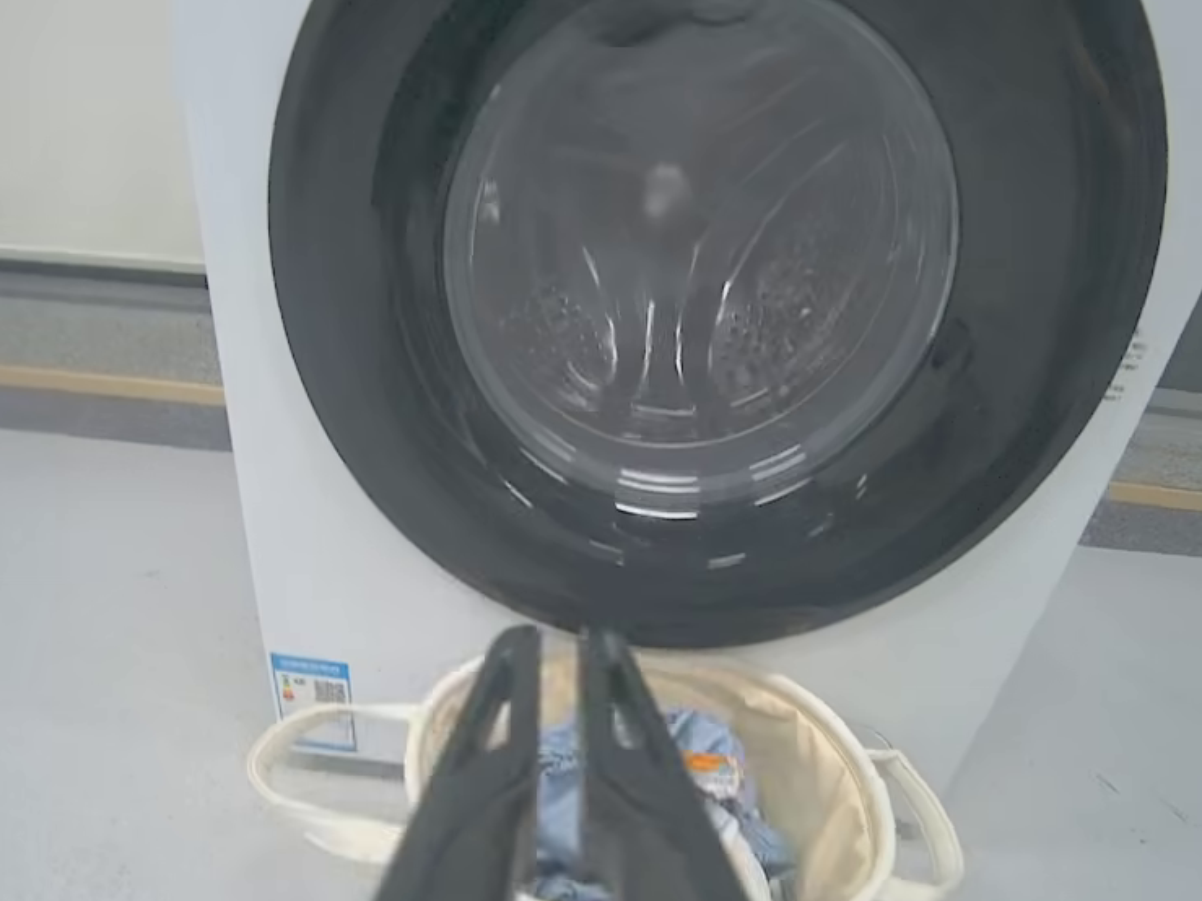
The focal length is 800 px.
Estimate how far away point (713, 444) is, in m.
0.546
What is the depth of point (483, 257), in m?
0.494
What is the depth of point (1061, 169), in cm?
40.2
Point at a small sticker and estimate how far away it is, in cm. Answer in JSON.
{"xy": [309, 680], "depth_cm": 68.5}
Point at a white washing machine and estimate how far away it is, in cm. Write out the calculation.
Location: (708, 274)
Edges: (226, 391), (1150, 391)
Size in the image = 1150 − 226 = 924 px
Actual size ≈ 59.3 cm
Distance from the camera = focal length × actual size ÷ size in the image = 800 × 59.3 ÷ 924 = 51.3 cm
